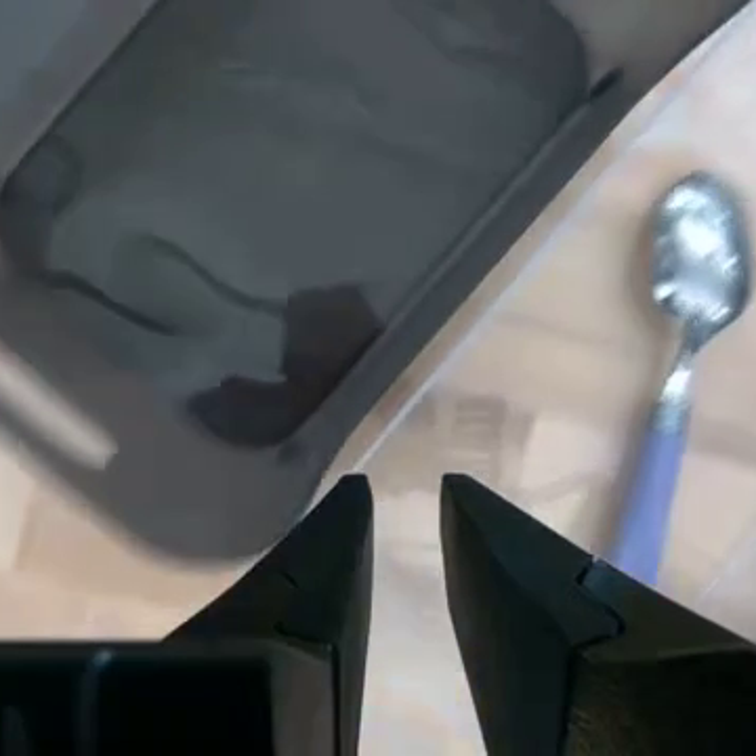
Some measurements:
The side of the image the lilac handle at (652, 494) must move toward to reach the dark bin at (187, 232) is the left.
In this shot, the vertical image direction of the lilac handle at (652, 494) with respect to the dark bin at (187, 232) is down.
